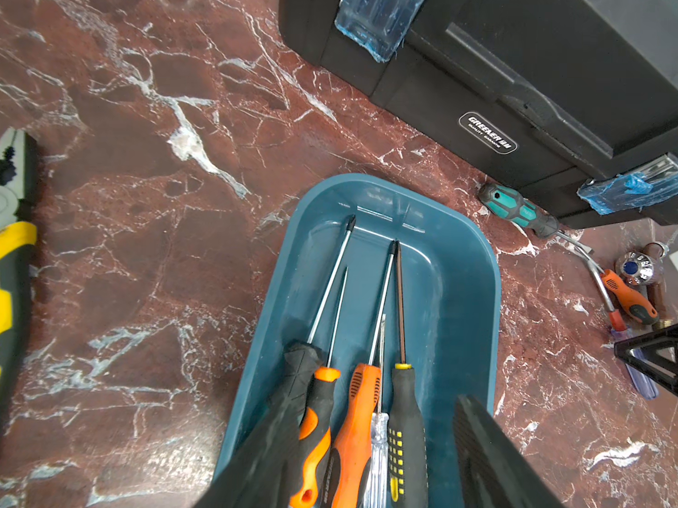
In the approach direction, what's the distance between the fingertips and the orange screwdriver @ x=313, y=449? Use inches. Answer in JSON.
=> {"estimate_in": 2.3}
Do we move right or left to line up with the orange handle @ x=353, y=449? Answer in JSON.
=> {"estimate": "left"}
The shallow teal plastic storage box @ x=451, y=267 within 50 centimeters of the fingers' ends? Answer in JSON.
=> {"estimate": true}
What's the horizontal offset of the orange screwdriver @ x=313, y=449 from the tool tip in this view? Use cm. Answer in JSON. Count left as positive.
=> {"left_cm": 4.0}
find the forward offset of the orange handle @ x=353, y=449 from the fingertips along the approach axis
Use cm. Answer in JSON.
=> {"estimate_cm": 6.3}
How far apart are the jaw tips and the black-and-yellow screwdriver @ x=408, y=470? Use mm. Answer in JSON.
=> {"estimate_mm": 167}
